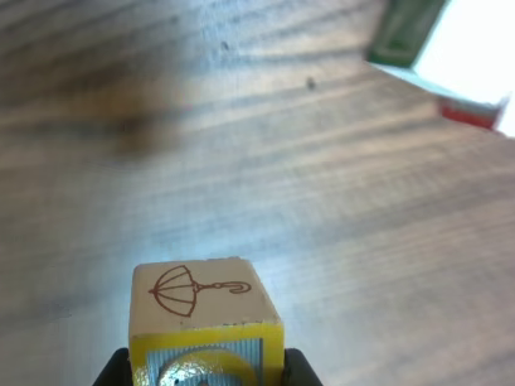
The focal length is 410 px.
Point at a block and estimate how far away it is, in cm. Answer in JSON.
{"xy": [207, 329], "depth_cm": 7.6}
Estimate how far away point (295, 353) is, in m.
0.09
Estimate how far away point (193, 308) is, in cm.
8.3
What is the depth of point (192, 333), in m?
0.08
